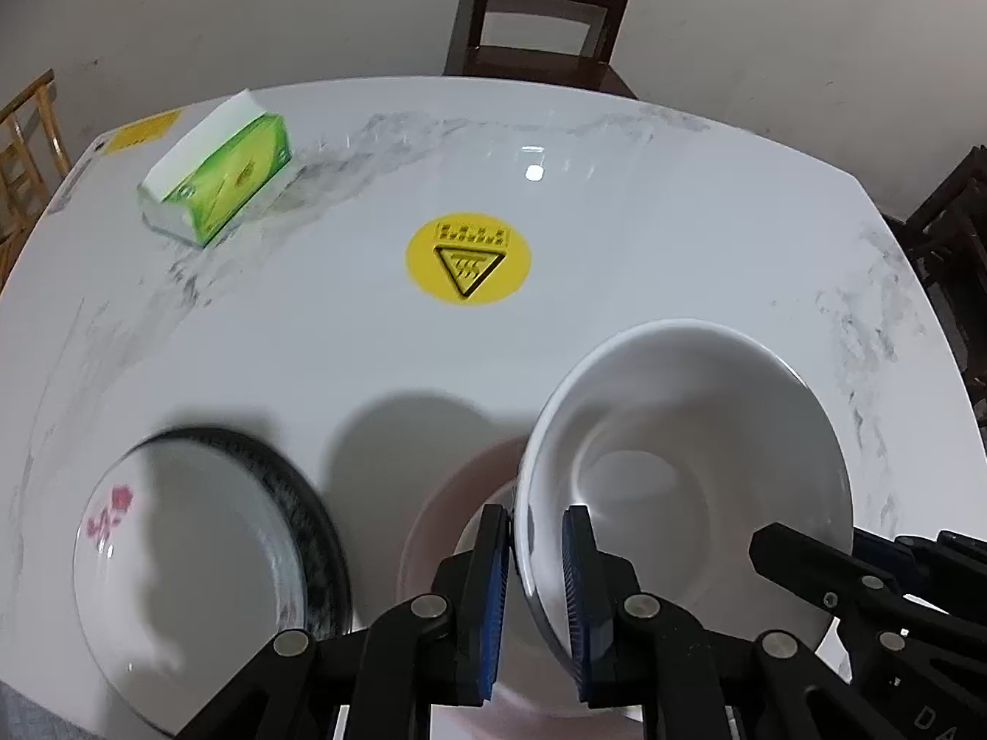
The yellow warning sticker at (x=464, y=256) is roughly 10.0 centimetres across.
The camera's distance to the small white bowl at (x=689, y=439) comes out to 16.5 centimetres.
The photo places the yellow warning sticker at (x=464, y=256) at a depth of 34.3 centimetres.
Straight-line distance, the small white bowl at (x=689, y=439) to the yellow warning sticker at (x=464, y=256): 24.8 centimetres.
